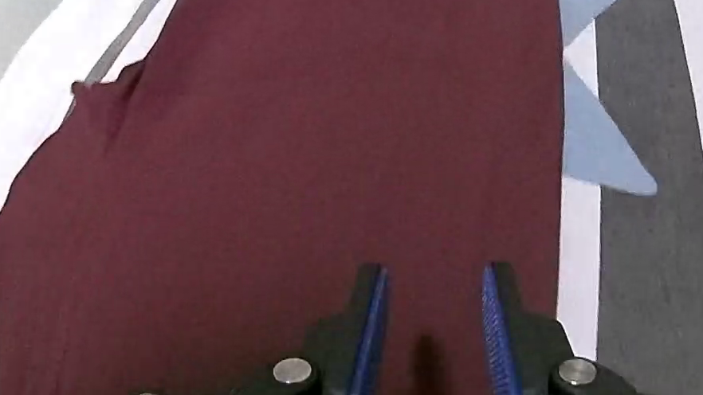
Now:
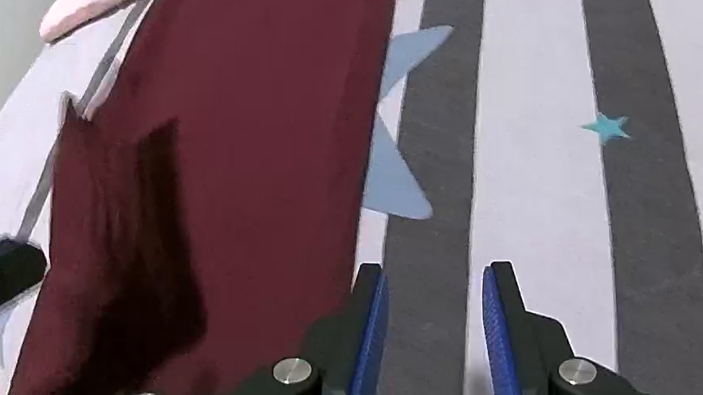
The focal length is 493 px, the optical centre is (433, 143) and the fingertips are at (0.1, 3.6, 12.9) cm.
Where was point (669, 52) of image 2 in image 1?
out of view
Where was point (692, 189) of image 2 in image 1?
out of view
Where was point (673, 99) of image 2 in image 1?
out of view
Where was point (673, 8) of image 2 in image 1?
out of view
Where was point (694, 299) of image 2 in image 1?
out of view
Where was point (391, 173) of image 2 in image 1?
[598, 134]
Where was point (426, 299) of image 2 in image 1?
[659, 288]
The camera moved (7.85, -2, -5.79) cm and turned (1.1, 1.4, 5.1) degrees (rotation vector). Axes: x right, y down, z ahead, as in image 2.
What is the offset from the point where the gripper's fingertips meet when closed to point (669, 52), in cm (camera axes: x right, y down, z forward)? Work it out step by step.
Match in image 1: out of view, so can't triangulate
Depth ≈ 23.4 cm
Right of the camera ≈ 12.4 cm
Down from the camera ≈ -4.8 cm
From the fingertips = (right, down, depth) − fingertips = (12.4, -4.8, 23.4) − (0.1, 3.6, 12.9) = (12.3, -8.4, 10.5) cm
Is that point where the fingertips would close? no
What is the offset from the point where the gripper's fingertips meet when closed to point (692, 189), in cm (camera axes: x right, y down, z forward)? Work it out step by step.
Match in image 1: out of view, so can't triangulate
Depth ≈ 19.1 cm
Right of the camera ≈ 11.2 cm
Down from the camera ≈ 2.0 cm
From the fingertips = (right, down, depth) − fingertips = (11.2, 2.0, 19.1) − (0.1, 3.6, 12.9) = (11.1, -1.6, 6.2) cm
Is that point where the fingertips would close? no
